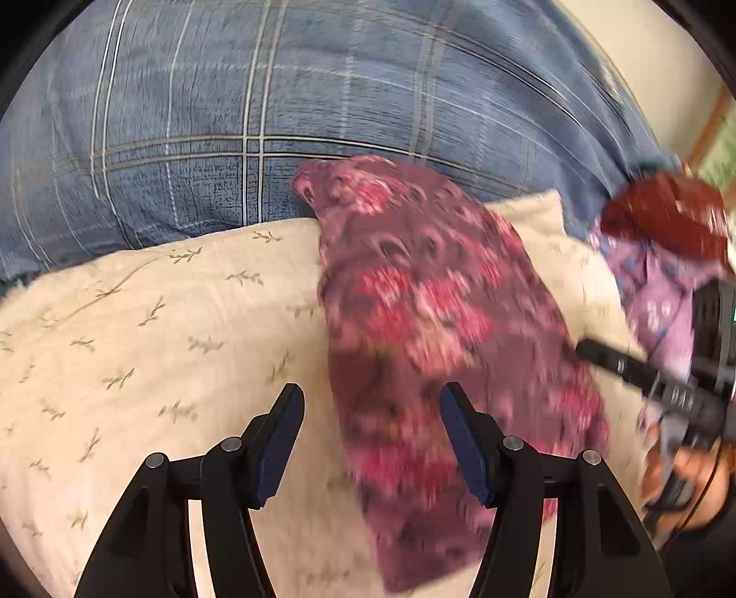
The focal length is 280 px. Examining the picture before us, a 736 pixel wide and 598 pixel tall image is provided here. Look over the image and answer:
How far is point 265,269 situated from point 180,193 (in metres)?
0.12

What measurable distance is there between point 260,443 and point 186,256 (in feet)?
0.61

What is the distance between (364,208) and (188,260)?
147mm

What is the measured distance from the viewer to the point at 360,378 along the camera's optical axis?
5.85 inches

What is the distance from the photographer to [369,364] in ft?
0.49

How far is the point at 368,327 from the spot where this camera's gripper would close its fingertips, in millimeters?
39

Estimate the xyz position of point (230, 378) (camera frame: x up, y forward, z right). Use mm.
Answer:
(-42, 156, -86)

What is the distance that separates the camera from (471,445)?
0.08 m

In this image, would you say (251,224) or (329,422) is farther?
(251,224)

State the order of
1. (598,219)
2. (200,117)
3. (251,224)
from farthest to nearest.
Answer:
(598,219), (251,224), (200,117)

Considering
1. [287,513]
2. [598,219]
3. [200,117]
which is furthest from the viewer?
[598,219]

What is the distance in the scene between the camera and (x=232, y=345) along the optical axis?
16.9cm

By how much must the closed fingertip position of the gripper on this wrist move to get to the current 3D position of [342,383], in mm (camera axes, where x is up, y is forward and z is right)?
(-6, 20, -15)

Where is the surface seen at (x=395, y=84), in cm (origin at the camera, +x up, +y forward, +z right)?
(21.3, 20.8, 2.4)

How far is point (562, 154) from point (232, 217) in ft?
1.46

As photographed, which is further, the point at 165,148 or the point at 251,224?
the point at 251,224

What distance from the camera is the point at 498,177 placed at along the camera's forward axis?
0.30 meters

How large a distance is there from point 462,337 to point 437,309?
23 millimetres

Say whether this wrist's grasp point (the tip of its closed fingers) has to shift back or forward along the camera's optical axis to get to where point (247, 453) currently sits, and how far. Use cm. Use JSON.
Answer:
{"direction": "back", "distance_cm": 6.1}

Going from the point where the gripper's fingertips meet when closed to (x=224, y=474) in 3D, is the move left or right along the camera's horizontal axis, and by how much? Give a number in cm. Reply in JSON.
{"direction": "left", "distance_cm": 3.8}

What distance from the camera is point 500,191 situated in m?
0.32

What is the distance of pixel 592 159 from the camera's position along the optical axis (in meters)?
0.31

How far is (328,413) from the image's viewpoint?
0.17 meters

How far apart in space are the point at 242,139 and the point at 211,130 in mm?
31

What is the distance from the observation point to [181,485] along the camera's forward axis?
0.185 feet

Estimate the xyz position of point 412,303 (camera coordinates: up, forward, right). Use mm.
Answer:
(4, 170, 25)
